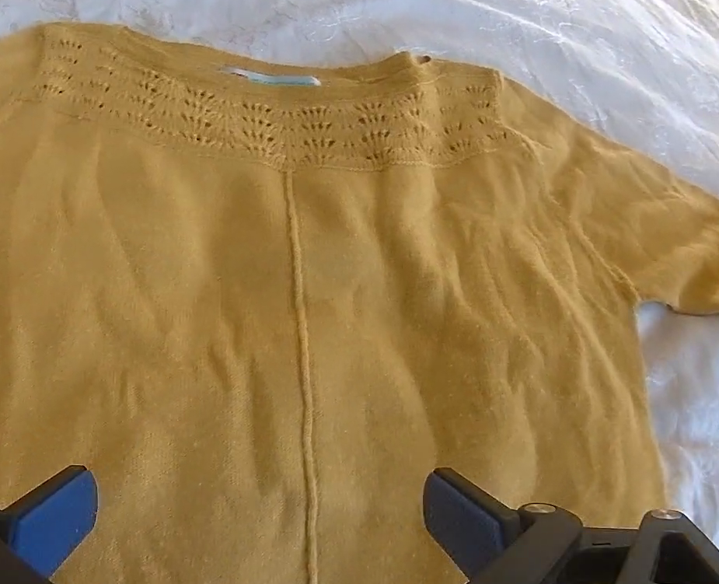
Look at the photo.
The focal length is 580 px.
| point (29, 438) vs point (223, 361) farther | Point (223, 361) |
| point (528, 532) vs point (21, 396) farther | Point (21, 396) |
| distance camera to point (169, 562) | 6.8 in |
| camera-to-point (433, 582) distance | 7.7 in |
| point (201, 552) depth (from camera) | 7.1 in |
